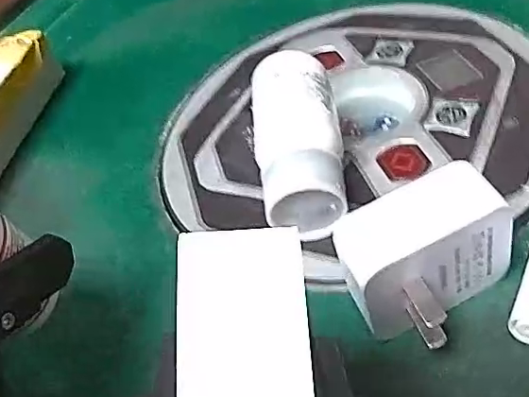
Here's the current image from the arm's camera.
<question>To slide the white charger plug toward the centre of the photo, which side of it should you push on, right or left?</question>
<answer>right</answer>
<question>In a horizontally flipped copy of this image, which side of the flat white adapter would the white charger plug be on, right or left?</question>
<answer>left</answer>
